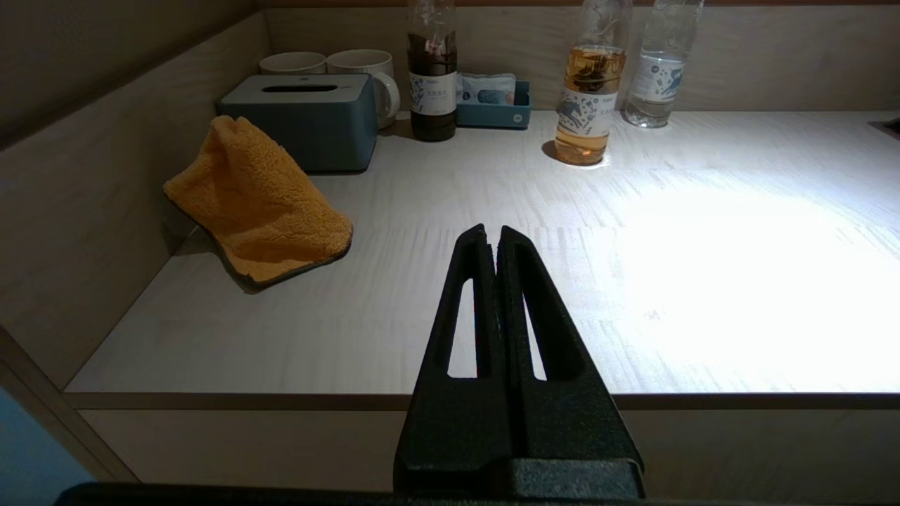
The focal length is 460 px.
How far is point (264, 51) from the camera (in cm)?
62.4
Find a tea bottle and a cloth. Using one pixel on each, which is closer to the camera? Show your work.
Tea bottle: pixel (589, 92), depth ~ 51.9 cm
Cloth: pixel (258, 199), depth ~ 39.6 cm
Depths: 39.6 < 51.9
Closer: cloth
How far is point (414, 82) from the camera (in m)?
0.583
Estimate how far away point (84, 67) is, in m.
0.349
